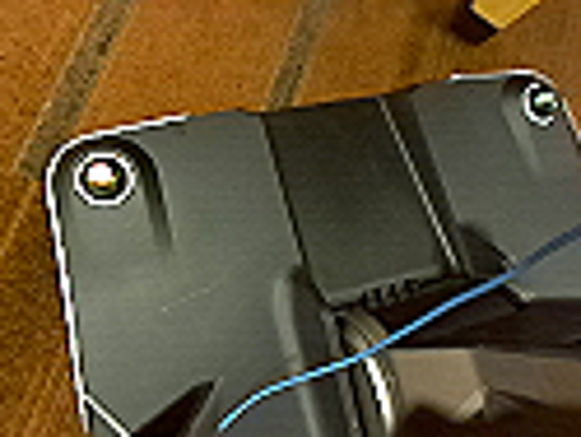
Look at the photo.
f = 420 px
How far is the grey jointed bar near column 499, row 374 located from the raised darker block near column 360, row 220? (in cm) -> 26.5cm.
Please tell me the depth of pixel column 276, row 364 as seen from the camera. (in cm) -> 39.0cm.
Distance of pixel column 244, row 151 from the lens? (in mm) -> 445mm.
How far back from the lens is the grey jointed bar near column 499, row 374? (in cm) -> 24.1cm.
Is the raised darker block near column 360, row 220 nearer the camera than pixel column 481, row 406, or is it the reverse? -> Pixel column 481, row 406.
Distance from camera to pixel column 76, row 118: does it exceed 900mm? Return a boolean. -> False
